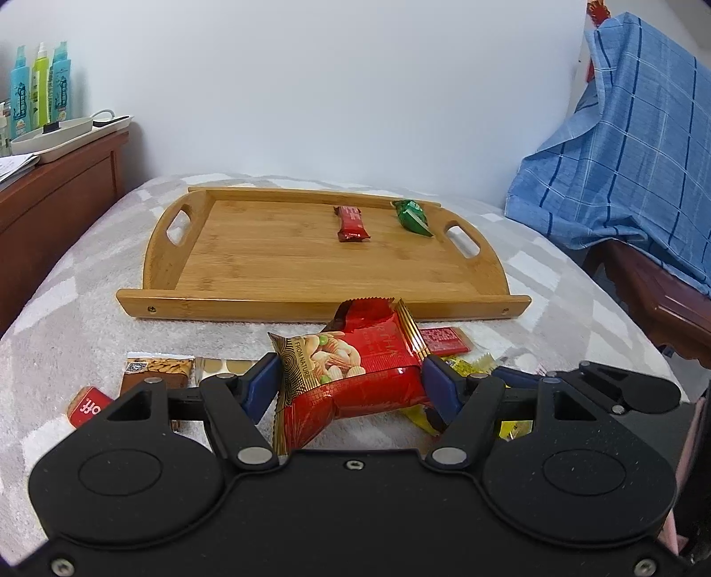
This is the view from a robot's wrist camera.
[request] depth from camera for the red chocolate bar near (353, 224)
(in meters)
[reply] 0.382 meters
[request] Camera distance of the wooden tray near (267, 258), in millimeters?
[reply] 327 millimeters
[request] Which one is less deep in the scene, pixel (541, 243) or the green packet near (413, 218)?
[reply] the green packet near (413, 218)
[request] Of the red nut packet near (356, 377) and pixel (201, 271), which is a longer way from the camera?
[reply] pixel (201, 271)
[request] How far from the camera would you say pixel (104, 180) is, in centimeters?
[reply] 44.8 centimeters
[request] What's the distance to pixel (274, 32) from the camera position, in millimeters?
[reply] 500 millimeters
